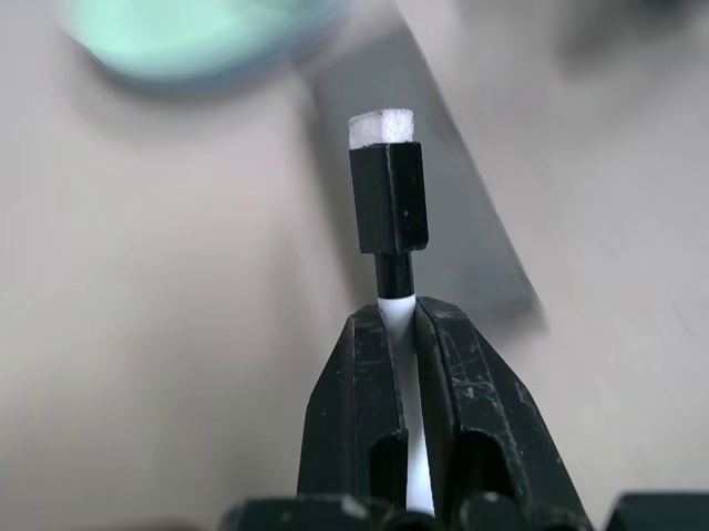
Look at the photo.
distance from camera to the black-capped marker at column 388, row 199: 8.8 cm
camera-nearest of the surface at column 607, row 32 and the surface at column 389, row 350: The surface at column 389, row 350
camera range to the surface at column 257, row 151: 21.3 cm
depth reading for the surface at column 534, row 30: 20.8 cm
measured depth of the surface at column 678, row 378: 15.2 cm
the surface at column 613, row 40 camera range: 19.8 cm
